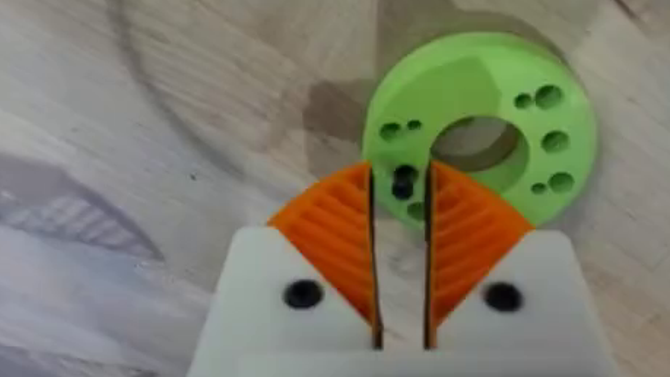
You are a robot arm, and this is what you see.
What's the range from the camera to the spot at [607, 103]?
roughly 0.200 m
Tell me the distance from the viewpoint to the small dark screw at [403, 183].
roughly 0.198 m
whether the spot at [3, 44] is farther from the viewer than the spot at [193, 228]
no
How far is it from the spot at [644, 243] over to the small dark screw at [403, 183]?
roughly 0.130 m
